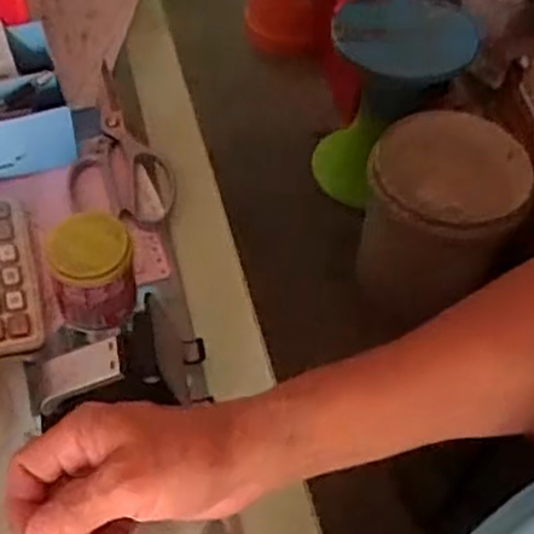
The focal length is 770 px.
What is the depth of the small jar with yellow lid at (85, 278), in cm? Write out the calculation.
Edge pixels: (90, 211), (90, 332)
Actual size ≈ 9.1 cm
Size in the image = 332 - 211 = 121 px
Distance = focal length * actual size / size in the image = 770 * 9.1 / 121 = 57.9 cm
